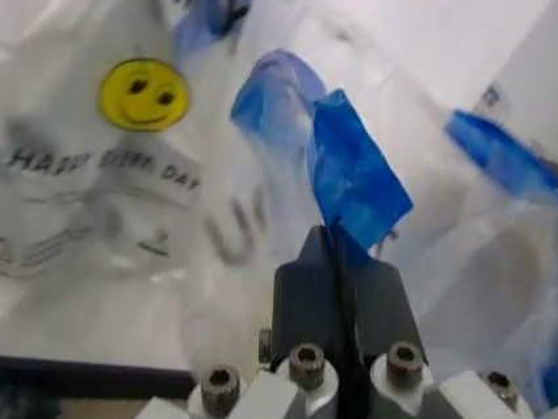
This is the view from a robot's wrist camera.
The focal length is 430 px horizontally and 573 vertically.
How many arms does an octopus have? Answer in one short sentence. An octopus has eight arms.
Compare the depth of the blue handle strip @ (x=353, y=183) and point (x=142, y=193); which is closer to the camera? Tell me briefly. The blue handle strip @ (x=353, y=183) is the nearer one.
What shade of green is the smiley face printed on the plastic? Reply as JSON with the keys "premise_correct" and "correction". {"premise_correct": false, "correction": "The smiley face is yellow, not green."}
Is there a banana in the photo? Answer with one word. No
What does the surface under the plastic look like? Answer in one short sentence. It is a mostly white, flat surface.
